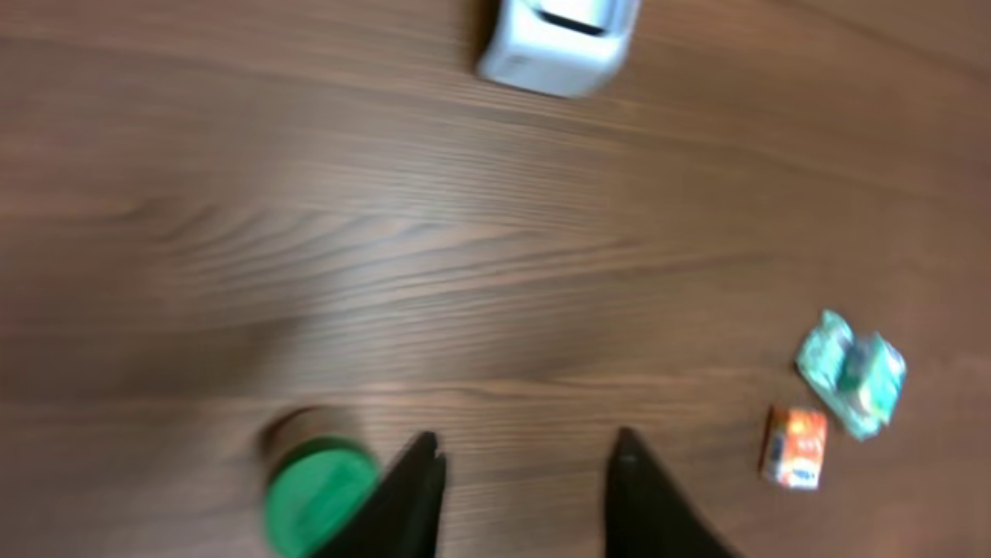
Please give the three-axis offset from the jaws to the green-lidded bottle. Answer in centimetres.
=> 9 left, 14 down, 12 forward
